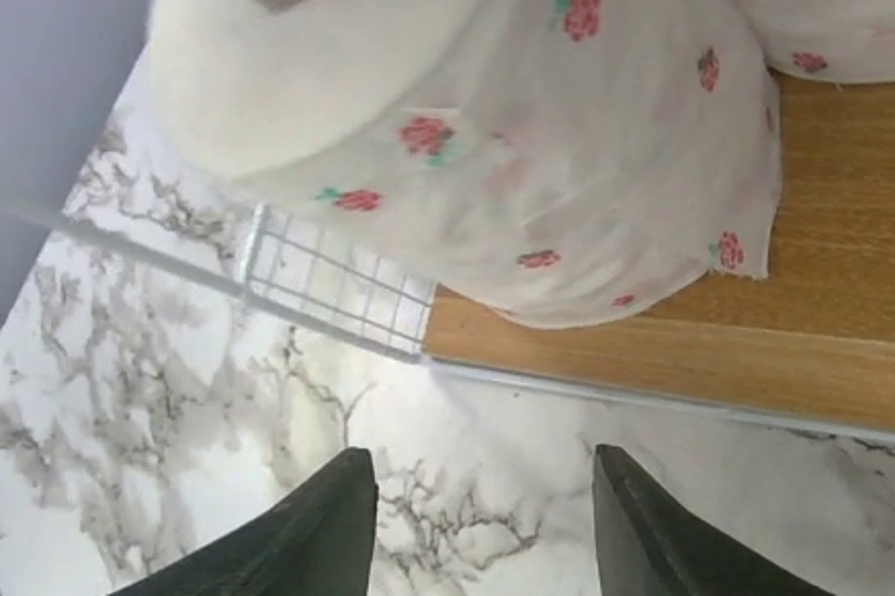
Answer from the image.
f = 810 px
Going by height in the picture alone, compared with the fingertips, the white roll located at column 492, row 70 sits higher.
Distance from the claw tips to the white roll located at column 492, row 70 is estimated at 70 millimeters.
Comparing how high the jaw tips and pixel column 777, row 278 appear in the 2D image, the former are lower.
